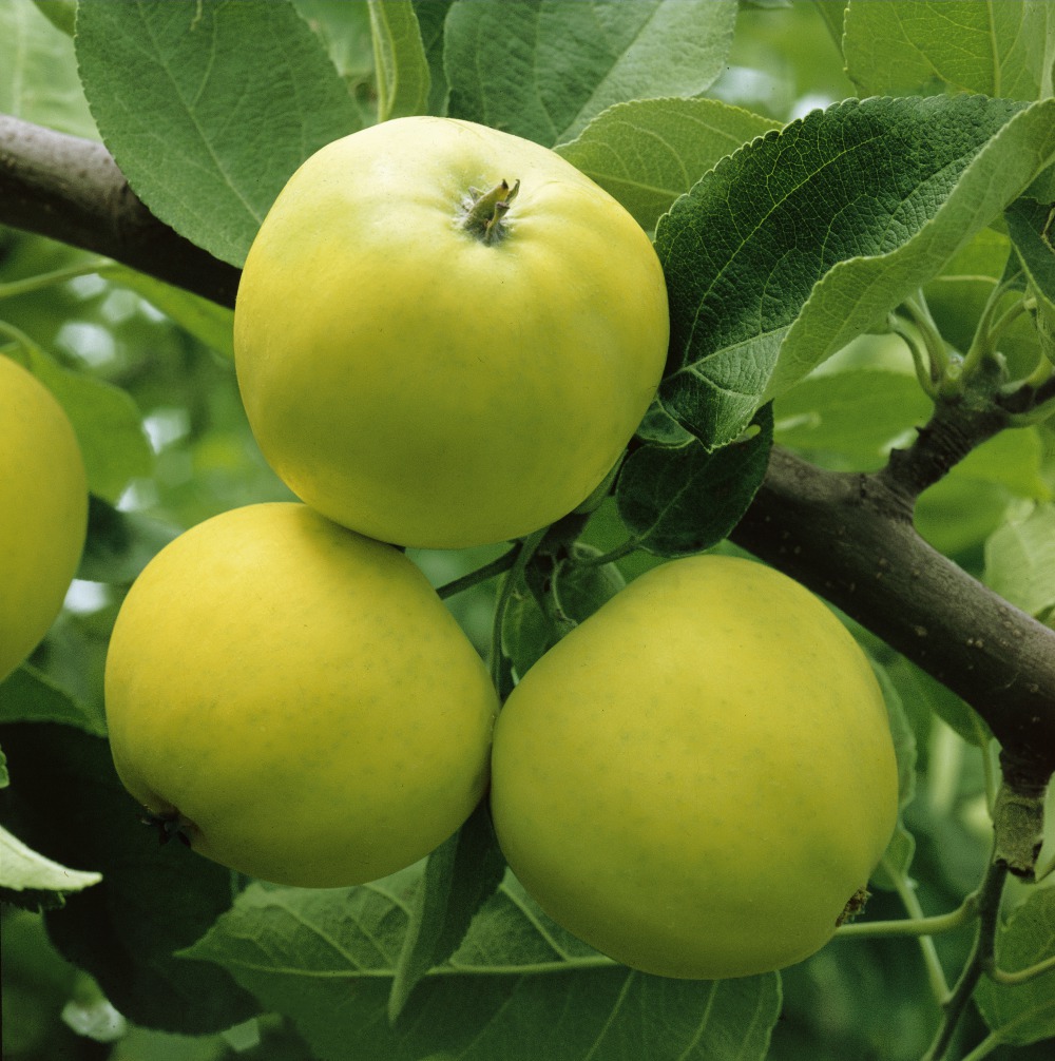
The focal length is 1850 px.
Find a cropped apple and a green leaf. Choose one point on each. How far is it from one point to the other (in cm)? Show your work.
Cropped apple: pixel (448, 333), depth ≈ 29.8 cm
Green leaf: pixel (658, 150), depth ≈ 36.2 cm
Offset across the image ≈ 5.7 cm
Depth offset = 36.2 − 29.8 = 6.4 cm
Total distance = √(offset across the image² + depth offset²) = √(5.7² + 6.4²) = 8.6 cm
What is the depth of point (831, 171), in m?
0.323
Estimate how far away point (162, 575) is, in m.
0.337
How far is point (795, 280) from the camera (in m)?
0.332
